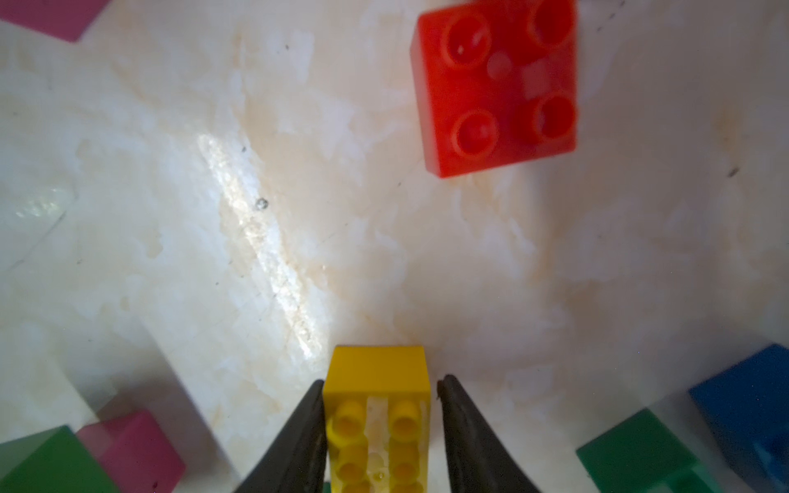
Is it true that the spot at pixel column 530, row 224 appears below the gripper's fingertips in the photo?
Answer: no
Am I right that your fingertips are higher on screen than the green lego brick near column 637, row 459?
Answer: yes
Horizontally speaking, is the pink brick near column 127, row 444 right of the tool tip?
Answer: no
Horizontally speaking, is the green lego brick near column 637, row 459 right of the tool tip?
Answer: yes
